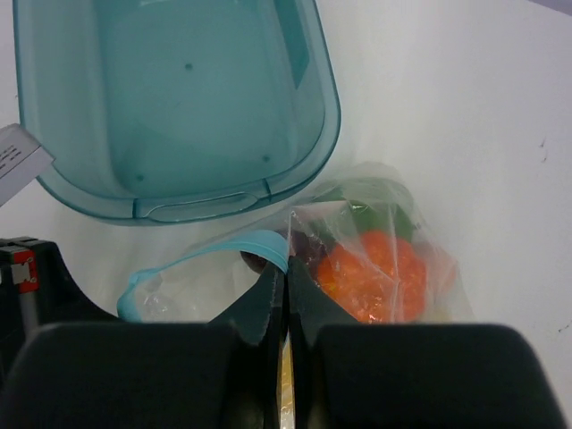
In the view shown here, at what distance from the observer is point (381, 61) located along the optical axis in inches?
16.26

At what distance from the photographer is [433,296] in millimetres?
352

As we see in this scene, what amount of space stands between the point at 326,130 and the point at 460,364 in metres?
0.275

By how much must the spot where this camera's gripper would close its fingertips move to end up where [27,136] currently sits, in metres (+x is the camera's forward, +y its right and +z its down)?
(0.023, -0.128, -0.060)

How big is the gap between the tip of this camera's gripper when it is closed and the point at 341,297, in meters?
0.129

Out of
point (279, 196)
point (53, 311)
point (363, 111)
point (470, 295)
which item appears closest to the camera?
point (53, 311)

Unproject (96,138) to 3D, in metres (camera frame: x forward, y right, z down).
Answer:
(0.350, -0.195, -0.081)

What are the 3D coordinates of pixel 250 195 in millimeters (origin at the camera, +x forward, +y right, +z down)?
(272, -30, -18)

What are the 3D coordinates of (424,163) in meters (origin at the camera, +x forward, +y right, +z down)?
(0.388, 0.151, -0.062)

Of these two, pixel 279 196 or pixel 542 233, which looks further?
pixel 542 233

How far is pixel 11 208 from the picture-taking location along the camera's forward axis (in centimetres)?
32.7

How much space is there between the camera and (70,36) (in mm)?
337

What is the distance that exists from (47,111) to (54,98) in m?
0.021

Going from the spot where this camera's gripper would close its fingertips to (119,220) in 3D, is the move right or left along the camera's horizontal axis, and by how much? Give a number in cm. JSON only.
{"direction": "left", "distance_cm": 12.4}

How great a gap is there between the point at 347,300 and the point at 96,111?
31.0 centimetres

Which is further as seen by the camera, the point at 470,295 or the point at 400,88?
the point at 400,88

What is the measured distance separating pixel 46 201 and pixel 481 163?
45.9 centimetres

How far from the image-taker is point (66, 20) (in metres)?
0.336

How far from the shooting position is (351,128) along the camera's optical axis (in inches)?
15.29

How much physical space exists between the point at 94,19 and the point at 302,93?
0.247 m

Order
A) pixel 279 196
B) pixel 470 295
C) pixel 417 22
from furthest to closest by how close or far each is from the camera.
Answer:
pixel 417 22 → pixel 470 295 → pixel 279 196

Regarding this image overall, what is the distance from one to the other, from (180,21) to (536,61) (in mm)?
440

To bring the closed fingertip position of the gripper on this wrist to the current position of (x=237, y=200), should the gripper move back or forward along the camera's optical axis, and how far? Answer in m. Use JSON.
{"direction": "forward", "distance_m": 0.125}

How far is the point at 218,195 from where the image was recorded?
0.881 ft

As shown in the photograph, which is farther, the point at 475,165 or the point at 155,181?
the point at 475,165

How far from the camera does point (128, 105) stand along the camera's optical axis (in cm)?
36.4

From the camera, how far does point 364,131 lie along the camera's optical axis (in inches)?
15.31
